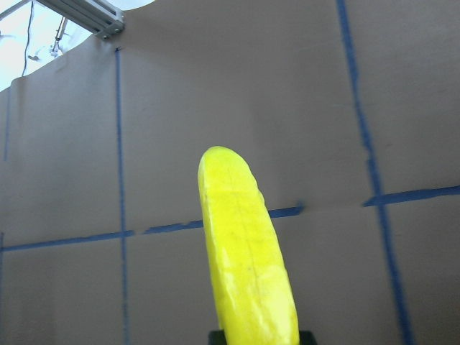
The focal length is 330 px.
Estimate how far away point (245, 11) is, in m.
0.484
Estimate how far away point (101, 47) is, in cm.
67.6
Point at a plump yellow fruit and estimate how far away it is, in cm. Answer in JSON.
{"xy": [253, 294], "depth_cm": 12.2}
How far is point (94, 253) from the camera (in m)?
0.603
